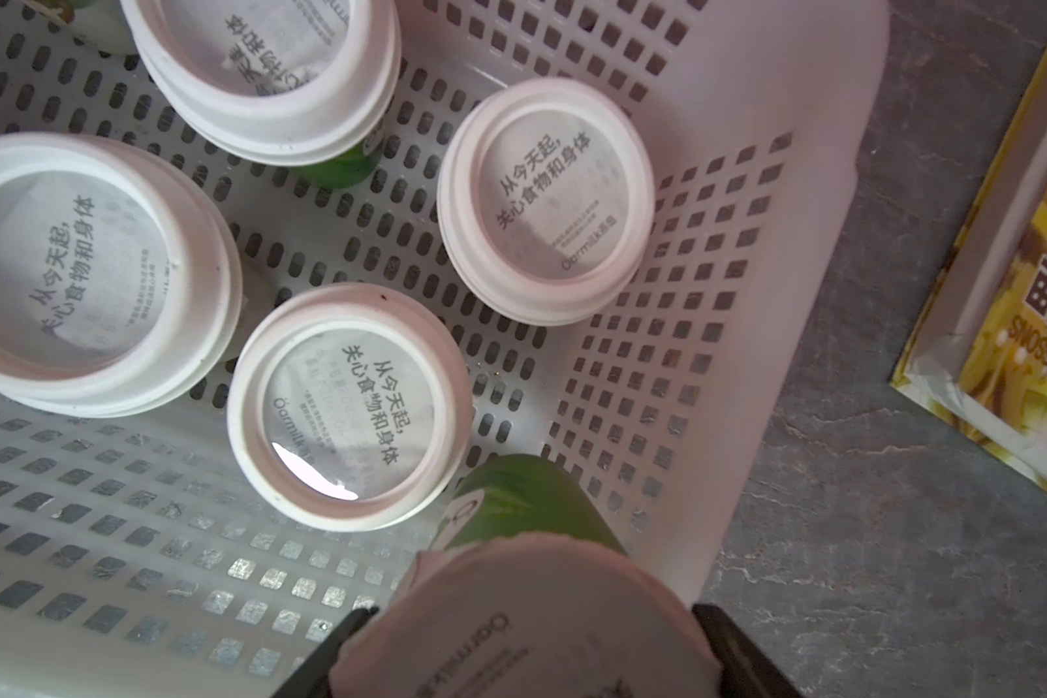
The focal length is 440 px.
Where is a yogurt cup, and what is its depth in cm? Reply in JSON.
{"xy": [547, 175], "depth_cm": 14.6}
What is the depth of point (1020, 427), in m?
0.237
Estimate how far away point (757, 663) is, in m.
0.073
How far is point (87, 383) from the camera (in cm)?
11.2
